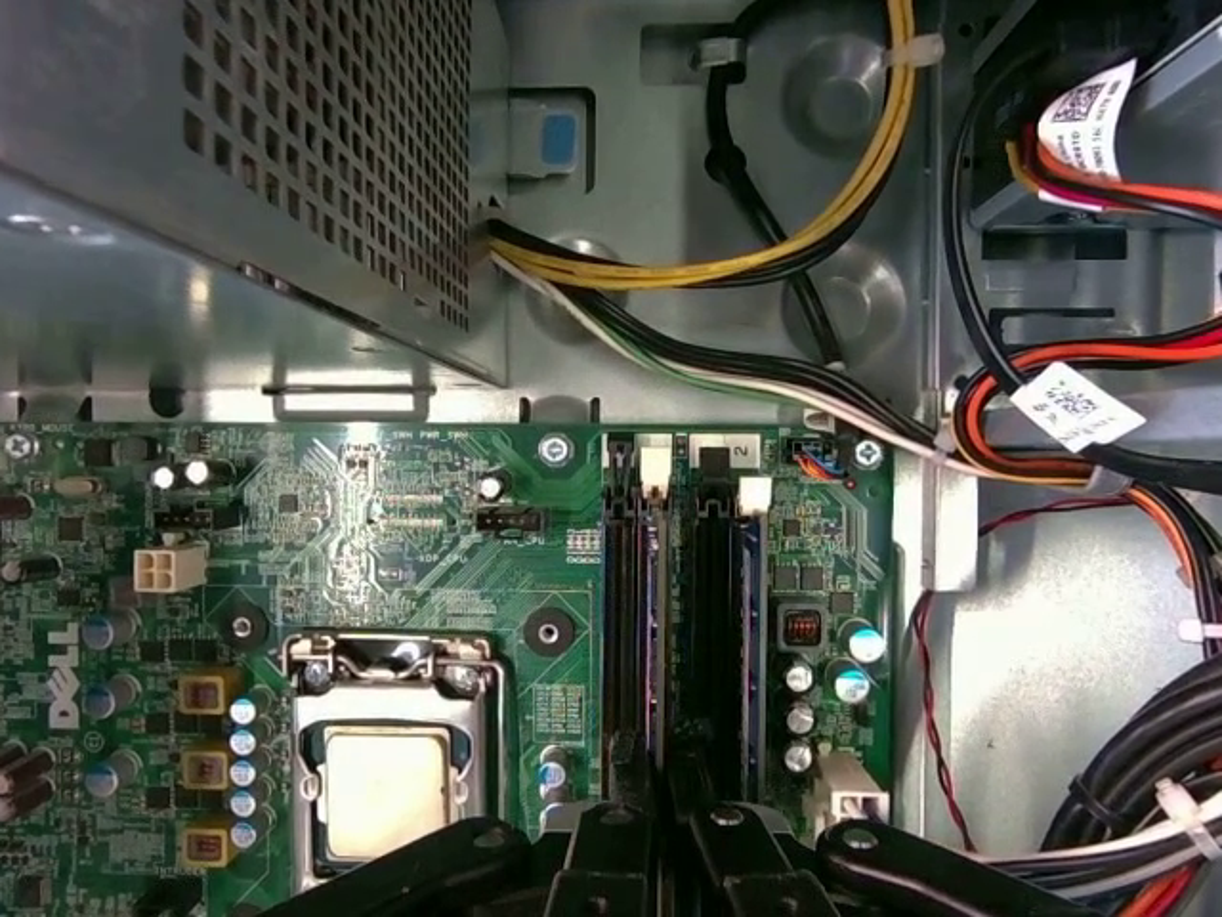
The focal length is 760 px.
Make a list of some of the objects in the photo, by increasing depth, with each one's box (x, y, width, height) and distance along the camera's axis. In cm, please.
1. black cable bundle: [1006, 655, 216, 231]; 12.4 cm
2. black cable bundle: [561, 287, 373, 158]; 17.3 cm
3. silver CPU processor: [281, 630, 227, 262]; 17.6 cm
4. thin red wire: [911, 499, 217, 353]; 18.2 cm
5. green motherboard: [0, 424, 894, 493]; 18.3 cm

